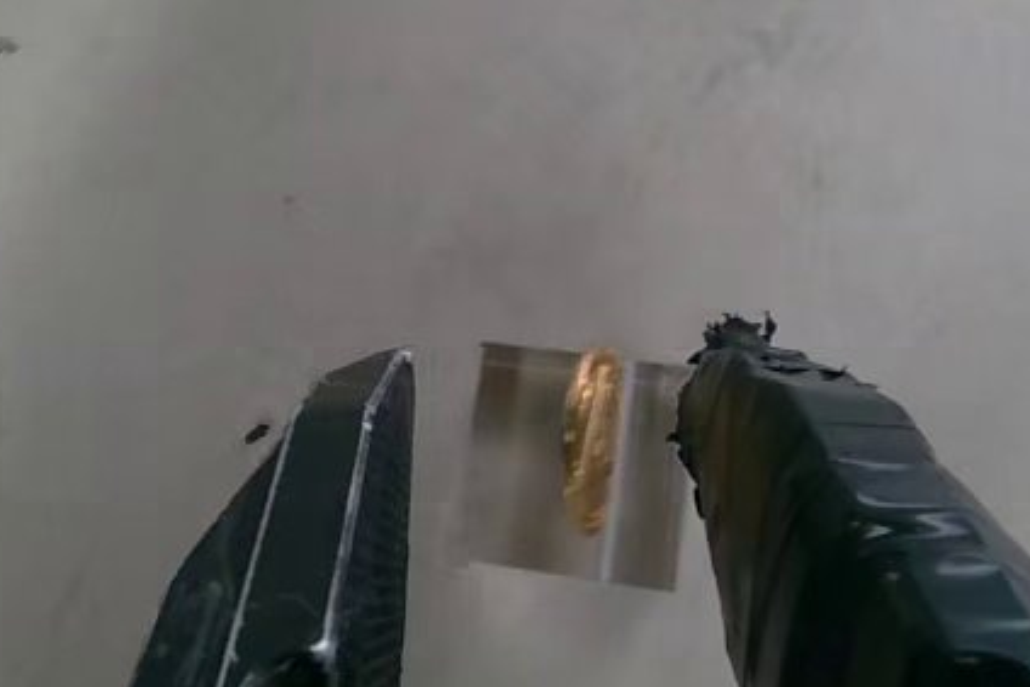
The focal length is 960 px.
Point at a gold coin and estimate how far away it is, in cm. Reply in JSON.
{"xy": [591, 430], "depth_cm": 12.4}
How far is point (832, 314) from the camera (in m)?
0.140
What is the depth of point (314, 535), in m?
0.068
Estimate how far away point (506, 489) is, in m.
0.133
